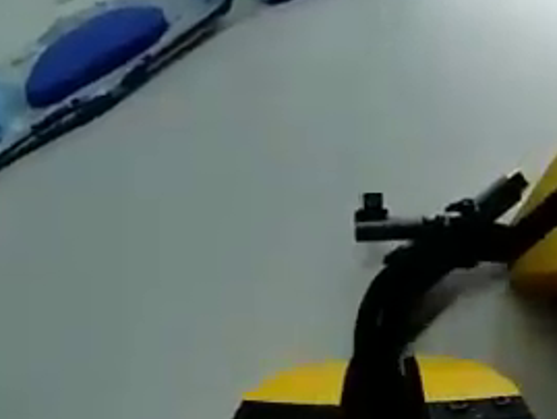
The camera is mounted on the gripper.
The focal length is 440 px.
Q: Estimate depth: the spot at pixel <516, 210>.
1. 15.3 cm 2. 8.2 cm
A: 1.
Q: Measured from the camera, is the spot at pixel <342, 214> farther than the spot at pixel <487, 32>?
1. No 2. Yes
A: 1.
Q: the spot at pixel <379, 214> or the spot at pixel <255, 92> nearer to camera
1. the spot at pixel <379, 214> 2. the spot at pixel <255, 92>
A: 1.
